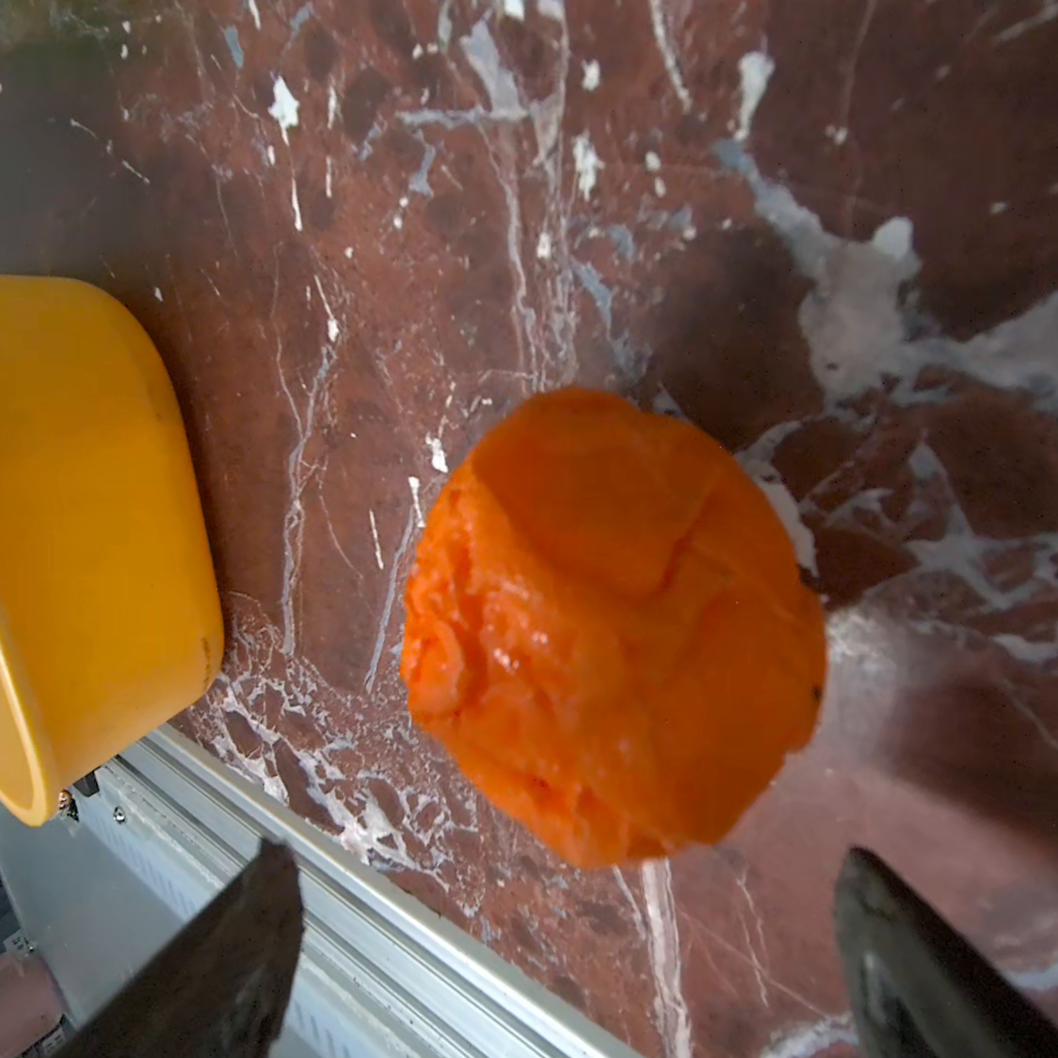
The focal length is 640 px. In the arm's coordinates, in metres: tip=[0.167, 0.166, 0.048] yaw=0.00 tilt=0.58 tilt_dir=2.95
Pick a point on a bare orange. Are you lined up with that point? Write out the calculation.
Bare orange: pixel (615, 628)
Spot straight below the gripper: (683, 706)
Gap right in the image ≈ 0.010 m (measured in the arm's xy plane; from this camera angle, the point appears left of the landing spot)
Gap up in the image ≈ 0.045 m
Image right, in the arm's axes = (cos(yaw), sin(yaw)) = (cos(0.00), sin(0.00)) = (1.000, 0.000)
Image up, in the arm's axes = (-sin(yaw), cos(yaw)) = (0.000, 1.000)
Move = gap right × image right + gap up × image up = 0.010 × (1.000, 0.000) + 0.045 × (0.000, 1.000) = (0.010, 0.045) m
Target = tip + move = (0.167, 0.166) + (0.010, 0.045) = (0.177, 0.211) m
Length of the move = √(0.010² + 0.045²) = 0.046 m
Lined up (within 0.02 m)? 0.046 ≥ 0.02, so no
